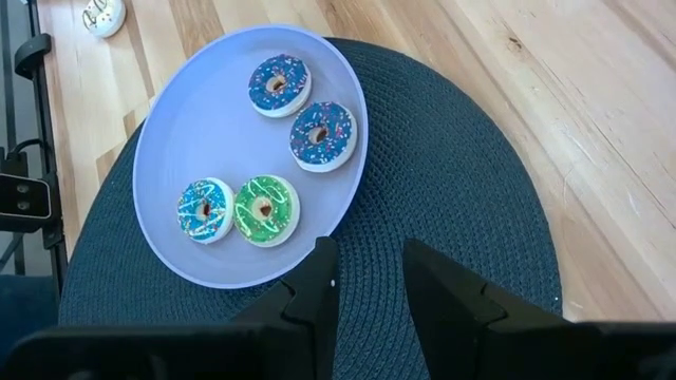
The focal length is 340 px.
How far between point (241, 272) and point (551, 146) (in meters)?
0.211

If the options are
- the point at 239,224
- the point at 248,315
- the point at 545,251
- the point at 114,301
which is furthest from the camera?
the point at 114,301

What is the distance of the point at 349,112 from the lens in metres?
0.225

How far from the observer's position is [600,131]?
19.5 cm

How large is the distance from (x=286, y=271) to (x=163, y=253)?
10.2 centimetres

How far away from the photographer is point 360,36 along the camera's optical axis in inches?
10.41

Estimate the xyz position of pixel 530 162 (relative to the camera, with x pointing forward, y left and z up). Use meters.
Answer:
(0.204, -0.116, 0.018)

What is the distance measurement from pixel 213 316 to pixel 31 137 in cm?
31.5

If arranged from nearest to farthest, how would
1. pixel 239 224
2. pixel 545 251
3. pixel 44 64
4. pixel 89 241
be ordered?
pixel 545 251 < pixel 239 224 < pixel 89 241 < pixel 44 64

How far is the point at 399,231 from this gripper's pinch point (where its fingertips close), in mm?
112

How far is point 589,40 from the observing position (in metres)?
0.208

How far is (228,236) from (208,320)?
2.46 inches

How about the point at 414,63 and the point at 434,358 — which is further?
the point at 414,63

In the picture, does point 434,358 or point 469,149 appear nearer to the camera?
point 434,358

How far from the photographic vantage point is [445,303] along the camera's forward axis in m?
0.073

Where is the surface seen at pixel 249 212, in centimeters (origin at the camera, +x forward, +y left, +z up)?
(23.5, 6.0, -1.4)

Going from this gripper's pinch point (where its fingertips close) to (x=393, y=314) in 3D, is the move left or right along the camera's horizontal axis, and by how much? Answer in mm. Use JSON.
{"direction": "right", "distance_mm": 23}

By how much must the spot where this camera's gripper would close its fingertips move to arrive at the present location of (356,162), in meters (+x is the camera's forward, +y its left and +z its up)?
(0.105, -0.001, 0.037)

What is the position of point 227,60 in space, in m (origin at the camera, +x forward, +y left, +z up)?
(0.282, 0.091, 0.108)

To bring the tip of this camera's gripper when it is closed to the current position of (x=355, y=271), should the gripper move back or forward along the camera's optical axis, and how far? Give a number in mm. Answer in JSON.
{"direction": "forward", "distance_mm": 112}

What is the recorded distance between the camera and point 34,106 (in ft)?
1.276

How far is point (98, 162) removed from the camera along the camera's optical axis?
0.335 metres

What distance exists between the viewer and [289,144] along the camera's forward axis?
0.253 m

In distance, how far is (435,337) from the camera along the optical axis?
0.079 metres

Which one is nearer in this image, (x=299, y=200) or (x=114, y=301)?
(x=299, y=200)

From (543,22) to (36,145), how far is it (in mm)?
480

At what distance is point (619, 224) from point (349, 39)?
21.5 centimetres
